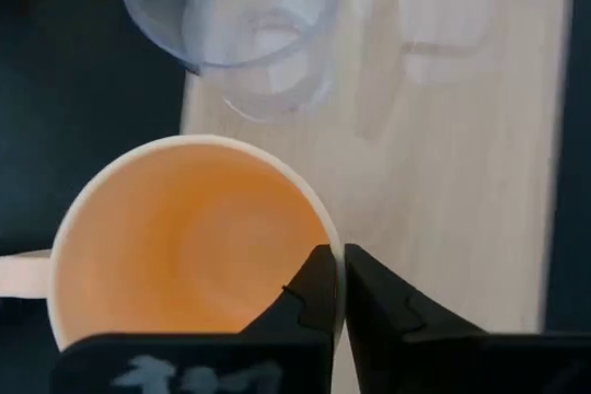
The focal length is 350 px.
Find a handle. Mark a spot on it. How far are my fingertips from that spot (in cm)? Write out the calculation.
Where the fingertips would meet: at (335, 260), depth ≈ 10.9 cm
Handle: at (11, 275), depth ≈ 11.7 cm
Ahead = object depth - fingertip depth = 11.7 - 10.9 = 0.8 cm
Right of the fingertips ≈ -10.7 cm
Down from the fingertips ≈ 0.7 cm
Straight-line distance = √(ahead² + right² + down²) = √(0.8² + (-10.7)² + 0.7²) = 10.8 cm
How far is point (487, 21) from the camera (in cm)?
18.8
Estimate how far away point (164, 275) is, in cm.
13.9
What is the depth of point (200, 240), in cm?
14.7
